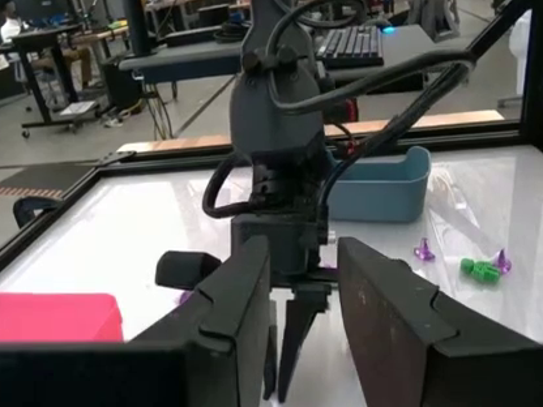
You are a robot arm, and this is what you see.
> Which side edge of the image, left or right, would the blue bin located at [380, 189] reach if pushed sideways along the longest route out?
left
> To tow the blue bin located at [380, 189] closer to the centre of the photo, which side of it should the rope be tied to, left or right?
left
